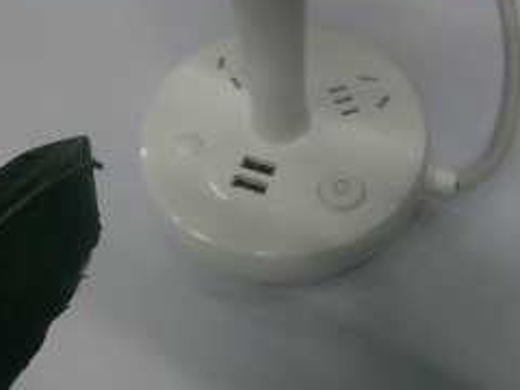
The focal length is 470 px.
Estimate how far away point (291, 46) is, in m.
0.147
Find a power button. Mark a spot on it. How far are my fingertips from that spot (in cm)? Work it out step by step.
Where the fingertips would meet: pixel (313, 157), depth: about 11.2 cm
Power button: pixel (341, 191), depth: about 17.1 cm
Ahead = object depth - fingertip depth = 17.1 - 11.2 = 5.9 cm
Right of the fingertips: about 1.5 cm
Down from the fingertips: about 1.6 cm
Straight-line distance = sqrt(ahead^2 + right^2 + down^2) = sqrt(5.9^2 + 1.5^2 + 1.6^2) = 6.3 cm
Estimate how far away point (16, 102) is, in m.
0.247
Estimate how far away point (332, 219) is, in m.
0.165
